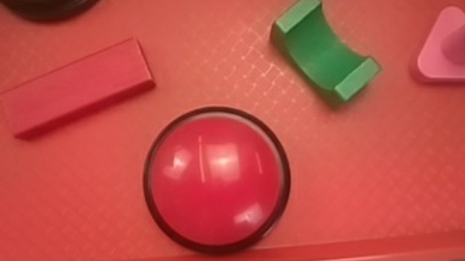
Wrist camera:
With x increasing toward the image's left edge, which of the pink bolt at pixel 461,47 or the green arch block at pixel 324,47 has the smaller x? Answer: The pink bolt.
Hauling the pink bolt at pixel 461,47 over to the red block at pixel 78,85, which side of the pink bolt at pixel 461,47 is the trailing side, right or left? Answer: Right.
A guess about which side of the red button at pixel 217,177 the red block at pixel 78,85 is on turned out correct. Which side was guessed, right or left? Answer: Left.
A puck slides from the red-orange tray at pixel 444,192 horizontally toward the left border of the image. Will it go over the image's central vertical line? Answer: Yes.
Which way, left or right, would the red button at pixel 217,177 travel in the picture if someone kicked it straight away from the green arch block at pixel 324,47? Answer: Left.
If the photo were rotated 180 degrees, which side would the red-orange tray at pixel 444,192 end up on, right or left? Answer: Left.
